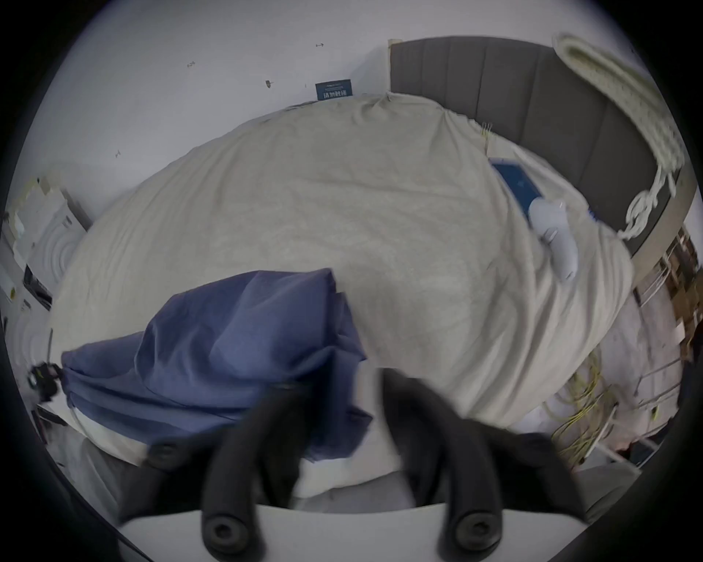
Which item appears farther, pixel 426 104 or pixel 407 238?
pixel 426 104

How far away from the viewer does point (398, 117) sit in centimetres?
43.8

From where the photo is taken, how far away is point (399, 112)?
1.535ft

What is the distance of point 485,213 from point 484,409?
9.00 inches

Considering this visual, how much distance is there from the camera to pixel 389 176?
279mm

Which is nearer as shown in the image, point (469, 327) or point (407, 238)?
point (469, 327)

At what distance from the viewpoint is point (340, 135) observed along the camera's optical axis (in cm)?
38.7

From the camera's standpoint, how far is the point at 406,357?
0.504ft

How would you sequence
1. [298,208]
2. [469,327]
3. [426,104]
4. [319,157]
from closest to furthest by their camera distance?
[469,327], [298,208], [319,157], [426,104]

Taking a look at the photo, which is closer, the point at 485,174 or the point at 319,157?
the point at 485,174

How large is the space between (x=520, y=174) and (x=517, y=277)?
0.26 m

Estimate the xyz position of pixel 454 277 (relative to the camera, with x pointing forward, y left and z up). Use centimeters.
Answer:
(18.7, -9.9, 0.4)

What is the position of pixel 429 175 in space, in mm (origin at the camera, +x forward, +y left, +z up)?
(274, -117, 160)

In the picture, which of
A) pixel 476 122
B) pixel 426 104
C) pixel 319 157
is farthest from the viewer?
pixel 426 104

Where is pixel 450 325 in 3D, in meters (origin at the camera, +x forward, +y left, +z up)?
(0.162, -0.084, -0.037)

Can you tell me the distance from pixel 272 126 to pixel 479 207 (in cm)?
66.9

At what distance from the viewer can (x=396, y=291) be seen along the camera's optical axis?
185 mm

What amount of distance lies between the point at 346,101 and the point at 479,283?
0.90 metres

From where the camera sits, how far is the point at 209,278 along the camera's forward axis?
0.688ft

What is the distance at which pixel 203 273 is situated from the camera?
215mm

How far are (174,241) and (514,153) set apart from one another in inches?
25.30

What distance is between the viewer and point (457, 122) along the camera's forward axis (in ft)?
1.22

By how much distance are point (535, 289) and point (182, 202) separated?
579 mm
